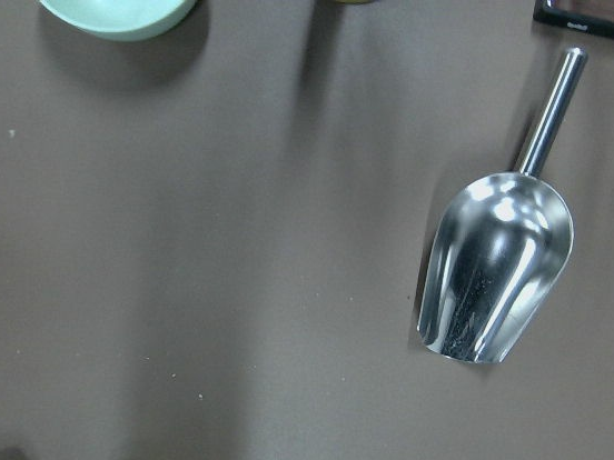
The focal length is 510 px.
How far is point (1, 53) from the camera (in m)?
0.407
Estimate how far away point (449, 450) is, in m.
0.407
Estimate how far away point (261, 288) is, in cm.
40.7
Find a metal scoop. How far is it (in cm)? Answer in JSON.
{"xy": [501, 250], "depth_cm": 38.2}
